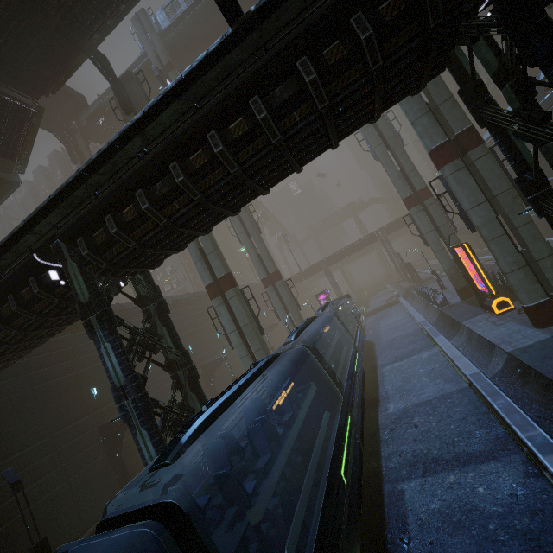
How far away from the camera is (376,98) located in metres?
7.05

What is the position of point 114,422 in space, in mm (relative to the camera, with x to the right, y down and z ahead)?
(-11014, 9956, 18797)

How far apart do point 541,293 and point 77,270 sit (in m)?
19.6

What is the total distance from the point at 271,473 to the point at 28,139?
28.7 metres

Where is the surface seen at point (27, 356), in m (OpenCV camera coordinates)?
(-16.12, 5.17, 17.88)

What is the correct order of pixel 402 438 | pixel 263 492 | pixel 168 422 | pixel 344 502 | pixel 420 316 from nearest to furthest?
pixel 263 492 < pixel 344 502 < pixel 168 422 < pixel 402 438 < pixel 420 316

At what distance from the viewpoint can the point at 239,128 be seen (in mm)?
6895

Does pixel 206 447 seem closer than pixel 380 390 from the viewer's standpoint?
Yes

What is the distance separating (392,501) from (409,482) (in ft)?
3.10

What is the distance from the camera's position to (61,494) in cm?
1611

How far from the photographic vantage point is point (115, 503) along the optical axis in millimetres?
18375

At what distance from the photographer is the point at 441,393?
1412 cm

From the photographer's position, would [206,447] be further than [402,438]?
No

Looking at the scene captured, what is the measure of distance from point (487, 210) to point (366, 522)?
14263mm

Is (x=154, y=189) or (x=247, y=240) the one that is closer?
(x=154, y=189)

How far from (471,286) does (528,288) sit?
26.8 ft

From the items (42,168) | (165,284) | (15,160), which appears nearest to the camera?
(15,160)

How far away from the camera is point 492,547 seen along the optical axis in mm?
6781

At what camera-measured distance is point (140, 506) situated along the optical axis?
4.20m

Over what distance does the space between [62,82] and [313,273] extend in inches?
1962

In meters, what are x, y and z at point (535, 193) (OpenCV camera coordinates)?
(6.95, -2.24, 7.43)

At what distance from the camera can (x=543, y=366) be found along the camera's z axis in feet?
34.4

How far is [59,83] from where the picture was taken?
69.0 ft
